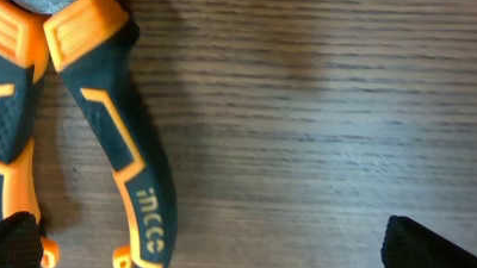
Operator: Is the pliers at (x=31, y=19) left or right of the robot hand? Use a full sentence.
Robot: Aligning the TCP with the pliers at (x=31, y=19) requires a shift to the left.
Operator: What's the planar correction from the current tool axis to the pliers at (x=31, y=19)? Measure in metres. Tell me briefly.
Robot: You'd move 0.044 m left and 0.048 m up.
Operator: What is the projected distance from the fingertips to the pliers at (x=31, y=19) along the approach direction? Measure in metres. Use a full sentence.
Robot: The axial distance from the jaws to the pliers at (x=31, y=19) is 0.020 m.
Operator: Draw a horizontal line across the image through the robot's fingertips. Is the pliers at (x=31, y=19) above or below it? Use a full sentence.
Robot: In the image, the pliers at (x=31, y=19) is above the robot's fingertips.
